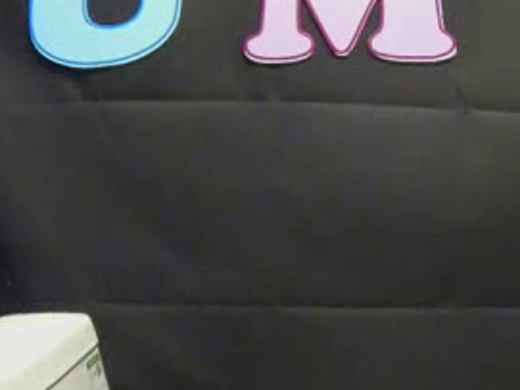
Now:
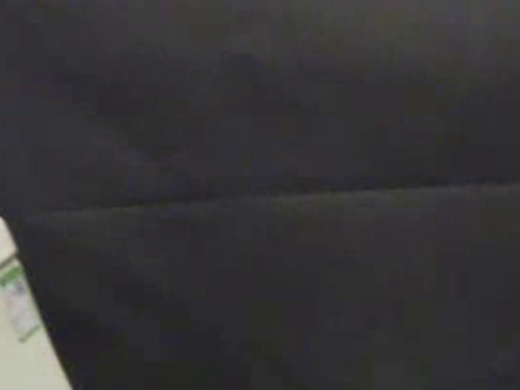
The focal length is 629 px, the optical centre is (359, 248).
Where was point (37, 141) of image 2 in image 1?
[99, 241]
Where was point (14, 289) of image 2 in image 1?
[95, 371]
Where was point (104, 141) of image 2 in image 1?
[156, 248]
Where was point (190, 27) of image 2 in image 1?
[235, 159]
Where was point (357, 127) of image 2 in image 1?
[368, 252]
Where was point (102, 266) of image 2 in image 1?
[144, 351]
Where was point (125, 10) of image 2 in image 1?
[182, 139]
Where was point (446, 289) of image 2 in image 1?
[433, 389]
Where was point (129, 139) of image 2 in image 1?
[177, 248]
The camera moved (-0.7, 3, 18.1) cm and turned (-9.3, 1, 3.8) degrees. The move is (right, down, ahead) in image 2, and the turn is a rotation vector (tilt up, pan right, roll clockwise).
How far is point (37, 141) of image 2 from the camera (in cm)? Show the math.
In image 1: (99, 241)
Lens distortion: too large to triangulate
Depth by eye ≈ 78.9 cm
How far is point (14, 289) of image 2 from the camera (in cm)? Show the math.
In image 1: (95, 371)
Lens distortion: too large to triangulate
Depth by eye ≈ 46.2 cm
